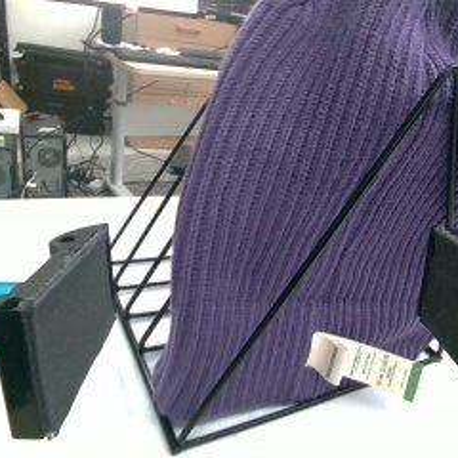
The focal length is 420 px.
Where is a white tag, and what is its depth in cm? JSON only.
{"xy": [365, 365], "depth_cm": 22.2}
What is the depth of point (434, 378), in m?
0.264
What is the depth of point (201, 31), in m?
2.411
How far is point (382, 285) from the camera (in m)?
0.225
